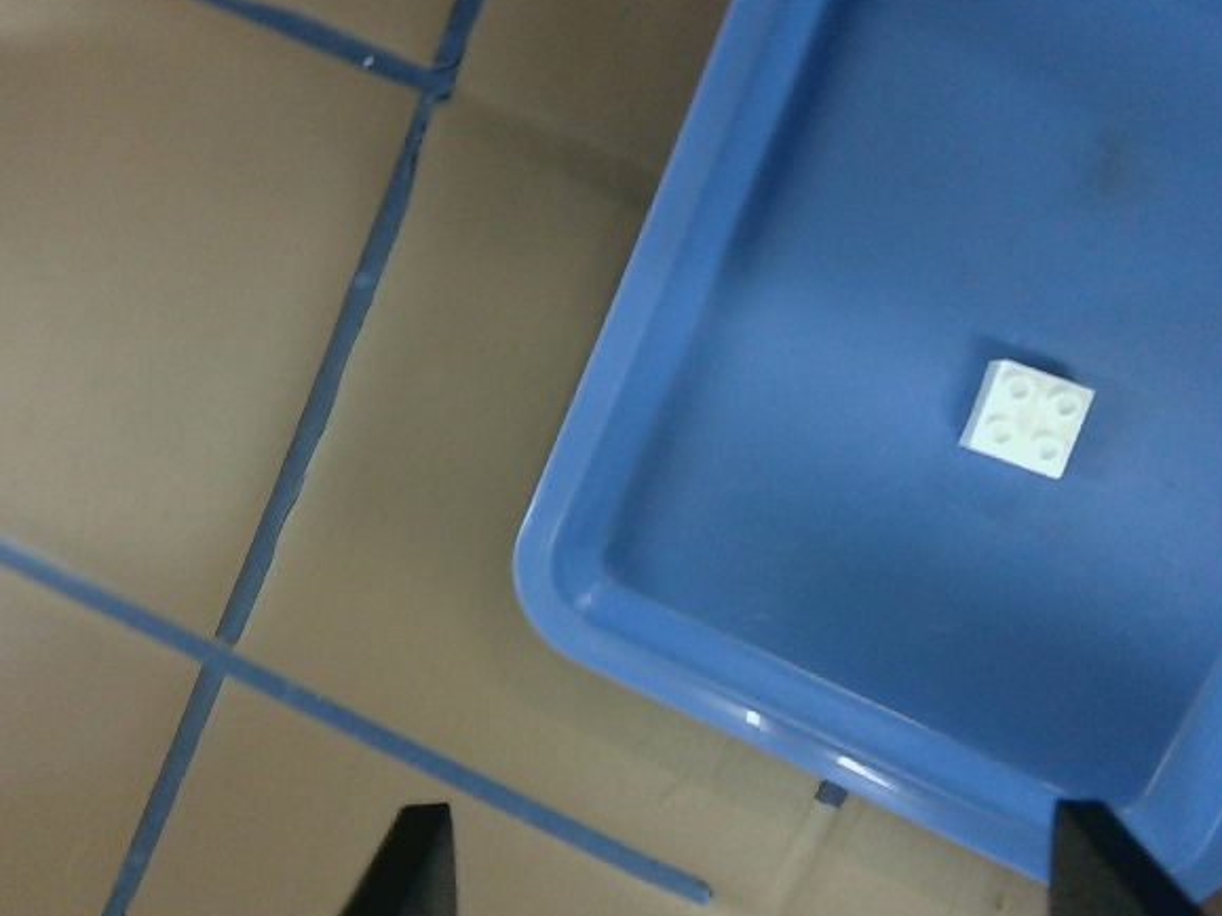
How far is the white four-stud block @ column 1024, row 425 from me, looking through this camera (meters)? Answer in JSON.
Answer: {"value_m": 0.347}
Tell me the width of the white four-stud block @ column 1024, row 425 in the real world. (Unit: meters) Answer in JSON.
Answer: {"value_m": 0.037}
